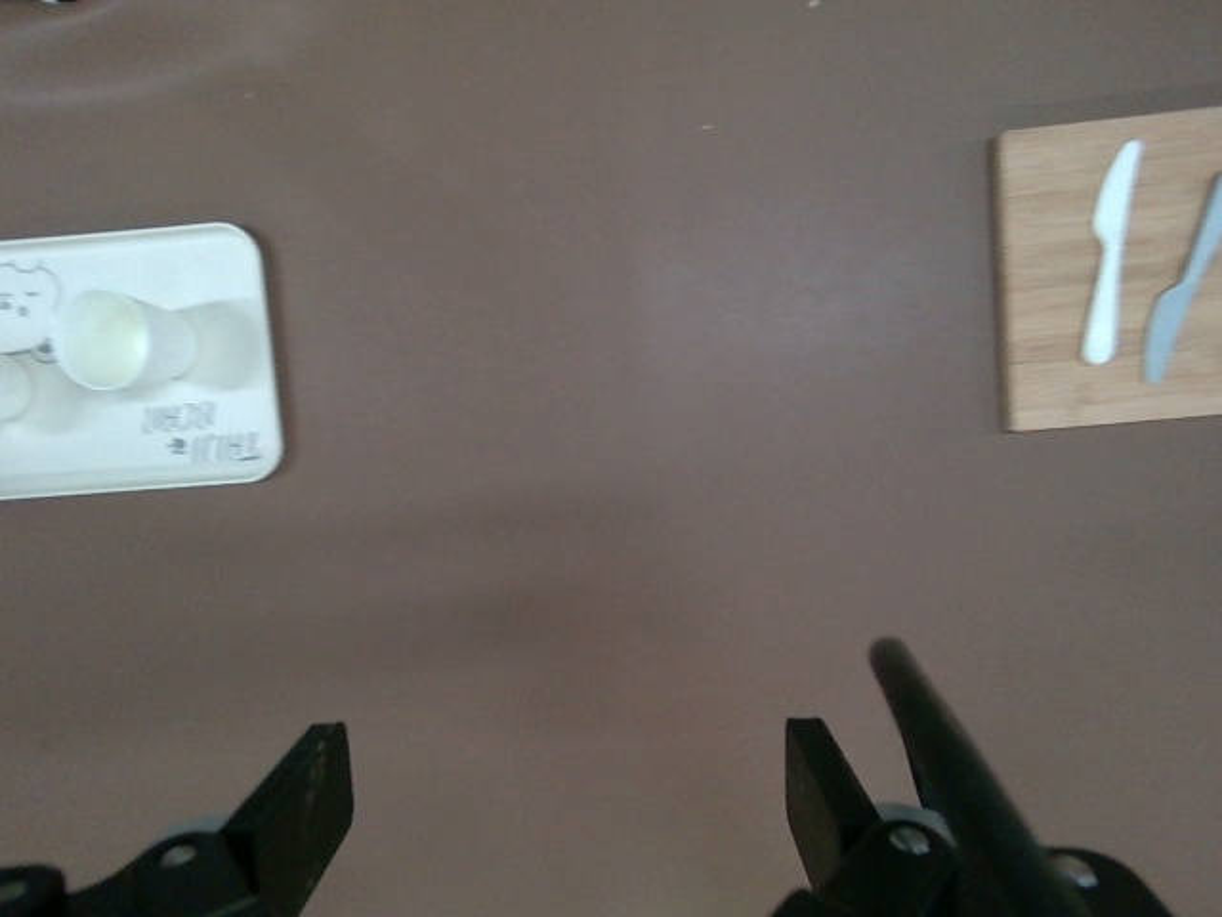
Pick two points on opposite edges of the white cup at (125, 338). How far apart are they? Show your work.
Real size ≈ 7.2 cm
Edges: (125, 295), (125, 386)
Apparent size = 386 - 295 = 91 px
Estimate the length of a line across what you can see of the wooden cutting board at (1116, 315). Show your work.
Real size ≈ 23.6 cm
Edges: (1106, 121), (1122, 421)
Apparent size = √((1122 - 1106)² + (421 - 121)²) = 300 px
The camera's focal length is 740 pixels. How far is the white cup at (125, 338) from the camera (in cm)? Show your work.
Depth = focal length · real size / apparent size = 740 · 7.2 / 91 = 58.5 cm
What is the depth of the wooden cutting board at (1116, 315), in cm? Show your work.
Depth = focal length · real size / apparent size = 740 · 23.6 / 300 = 58.2 cm
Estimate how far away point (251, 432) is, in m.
0.644
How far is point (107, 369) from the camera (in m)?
0.570
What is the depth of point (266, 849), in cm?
11.4
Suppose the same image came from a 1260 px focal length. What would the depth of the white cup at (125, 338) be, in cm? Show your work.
Depth = focal length · real size / apparent size = 1260 · 7.2 / 91 = 99.7 cm
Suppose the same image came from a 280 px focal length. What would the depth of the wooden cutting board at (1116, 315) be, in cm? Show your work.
Depth = focal length · real size / apparent size = 280 · 23.6 / 300 = 22.0 cm
